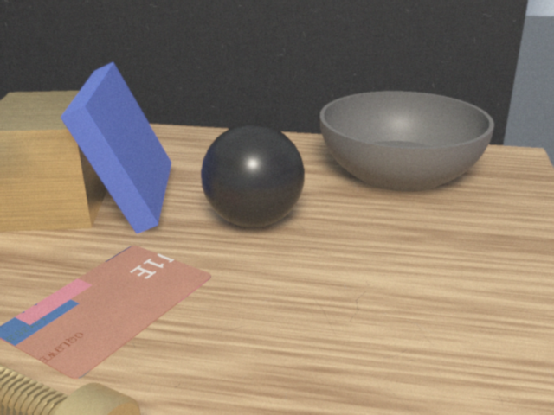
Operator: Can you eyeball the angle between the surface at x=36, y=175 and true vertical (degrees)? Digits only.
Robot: 0
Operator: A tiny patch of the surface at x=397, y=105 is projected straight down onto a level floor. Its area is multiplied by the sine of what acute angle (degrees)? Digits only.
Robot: 12
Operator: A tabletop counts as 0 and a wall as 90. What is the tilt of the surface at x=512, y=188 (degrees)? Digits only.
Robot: 0
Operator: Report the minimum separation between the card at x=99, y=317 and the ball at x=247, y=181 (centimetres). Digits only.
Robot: 3
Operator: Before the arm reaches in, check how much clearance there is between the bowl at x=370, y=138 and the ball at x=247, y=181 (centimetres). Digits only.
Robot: 3
